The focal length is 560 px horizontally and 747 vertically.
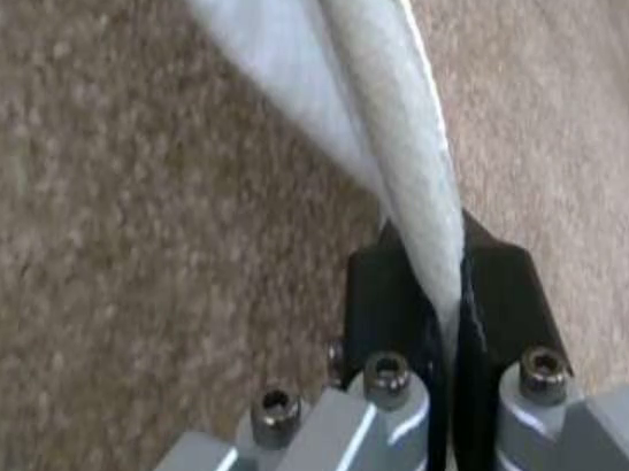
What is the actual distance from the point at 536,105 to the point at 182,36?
0.248 m

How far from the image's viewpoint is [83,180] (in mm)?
113

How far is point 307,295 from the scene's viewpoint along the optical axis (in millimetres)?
148

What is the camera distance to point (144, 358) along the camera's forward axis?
0.111 metres

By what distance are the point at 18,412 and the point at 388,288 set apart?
65 mm

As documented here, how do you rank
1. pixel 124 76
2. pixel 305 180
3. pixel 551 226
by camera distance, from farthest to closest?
pixel 551 226 → pixel 305 180 → pixel 124 76

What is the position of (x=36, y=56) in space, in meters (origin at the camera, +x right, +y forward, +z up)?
(-0.054, 0.114, 0.026)

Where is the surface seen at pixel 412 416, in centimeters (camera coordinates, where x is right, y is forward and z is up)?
(1.6, 8.8, -2.2)

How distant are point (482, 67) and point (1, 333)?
0.240 metres

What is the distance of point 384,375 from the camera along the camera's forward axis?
0.308ft

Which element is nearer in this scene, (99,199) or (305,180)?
(99,199)

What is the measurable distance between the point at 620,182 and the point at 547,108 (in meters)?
0.137

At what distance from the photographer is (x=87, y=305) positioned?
0.107 metres

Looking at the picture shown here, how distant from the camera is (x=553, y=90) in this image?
14.02 inches

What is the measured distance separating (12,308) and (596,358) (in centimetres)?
28.2

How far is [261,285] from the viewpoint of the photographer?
0.137 metres

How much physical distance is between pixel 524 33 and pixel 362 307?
288 millimetres

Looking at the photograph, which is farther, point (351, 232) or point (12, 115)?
point (351, 232)

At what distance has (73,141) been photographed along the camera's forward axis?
11.4 centimetres

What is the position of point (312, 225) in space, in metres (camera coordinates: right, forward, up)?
(-0.001, 0.156, 0.002)

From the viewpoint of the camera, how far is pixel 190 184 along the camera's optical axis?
0.131m

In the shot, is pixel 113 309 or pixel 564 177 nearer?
pixel 113 309

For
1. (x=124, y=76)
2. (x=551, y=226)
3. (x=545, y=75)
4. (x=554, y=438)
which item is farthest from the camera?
(x=545, y=75)
